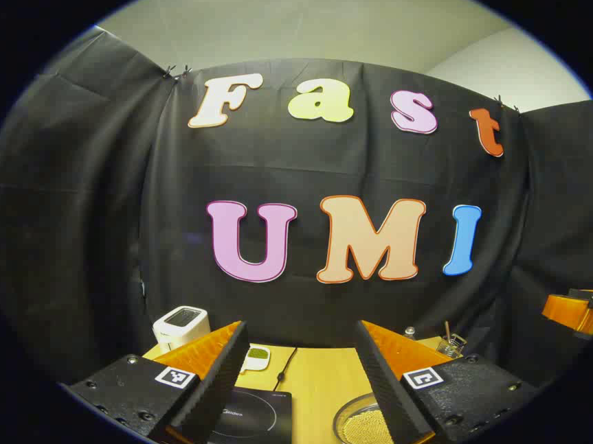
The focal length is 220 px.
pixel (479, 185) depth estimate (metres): 0.590
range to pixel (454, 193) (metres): 0.608
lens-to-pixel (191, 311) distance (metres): 0.629
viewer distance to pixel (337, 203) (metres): 0.629
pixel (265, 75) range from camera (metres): 0.676
